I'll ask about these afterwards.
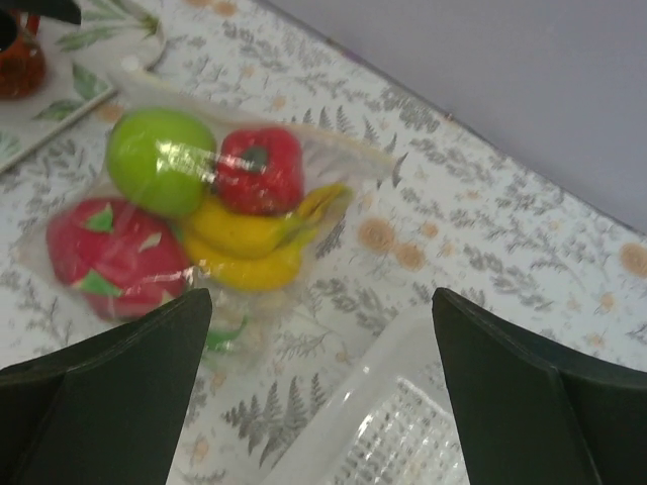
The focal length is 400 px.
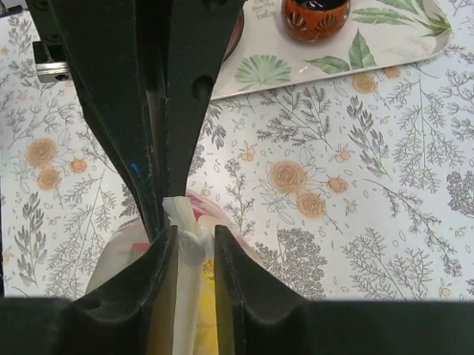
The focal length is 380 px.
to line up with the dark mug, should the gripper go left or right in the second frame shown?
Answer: right
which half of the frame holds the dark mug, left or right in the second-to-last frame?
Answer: left
